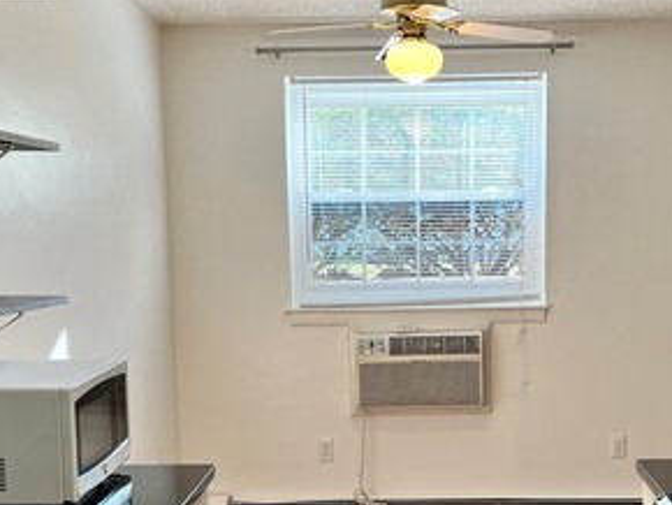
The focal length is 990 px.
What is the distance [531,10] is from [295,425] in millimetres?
2207

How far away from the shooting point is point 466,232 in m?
4.78

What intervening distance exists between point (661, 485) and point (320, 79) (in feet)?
10.0

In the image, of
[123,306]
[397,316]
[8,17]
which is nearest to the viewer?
[8,17]

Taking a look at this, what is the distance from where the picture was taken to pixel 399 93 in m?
4.81

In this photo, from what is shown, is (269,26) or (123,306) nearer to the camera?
(123,306)

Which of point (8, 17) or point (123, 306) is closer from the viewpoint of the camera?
point (8, 17)

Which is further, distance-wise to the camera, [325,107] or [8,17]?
[325,107]

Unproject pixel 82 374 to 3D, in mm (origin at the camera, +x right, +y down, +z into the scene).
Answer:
(-608, 296, 2416)

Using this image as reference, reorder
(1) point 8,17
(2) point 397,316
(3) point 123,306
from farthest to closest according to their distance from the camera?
(2) point 397,316 > (3) point 123,306 > (1) point 8,17

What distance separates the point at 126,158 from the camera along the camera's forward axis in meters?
4.20

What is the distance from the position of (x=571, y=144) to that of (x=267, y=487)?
221 centimetres

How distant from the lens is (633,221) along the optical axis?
4.70 m

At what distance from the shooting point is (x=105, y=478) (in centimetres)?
247

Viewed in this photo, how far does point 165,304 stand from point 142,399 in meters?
0.63

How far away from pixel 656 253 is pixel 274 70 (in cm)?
201

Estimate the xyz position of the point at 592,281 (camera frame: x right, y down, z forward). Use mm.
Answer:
(1229, 139, 4717)

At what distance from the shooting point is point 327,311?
4.80 m

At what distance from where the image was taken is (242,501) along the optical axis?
4.84m

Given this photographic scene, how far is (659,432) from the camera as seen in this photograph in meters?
4.70

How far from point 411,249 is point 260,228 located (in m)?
0.73

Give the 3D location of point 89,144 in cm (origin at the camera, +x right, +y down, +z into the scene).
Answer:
(-89, -38, 373)

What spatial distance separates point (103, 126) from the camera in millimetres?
3905
